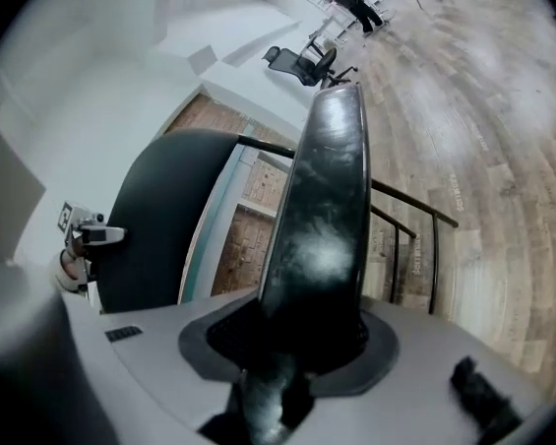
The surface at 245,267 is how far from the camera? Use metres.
1.21

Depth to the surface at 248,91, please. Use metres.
1.18

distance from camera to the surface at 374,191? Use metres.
0.76

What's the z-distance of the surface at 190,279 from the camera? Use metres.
0.35

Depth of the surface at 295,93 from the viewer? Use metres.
1.74

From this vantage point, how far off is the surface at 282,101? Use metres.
1.35

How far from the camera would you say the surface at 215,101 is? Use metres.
1.22

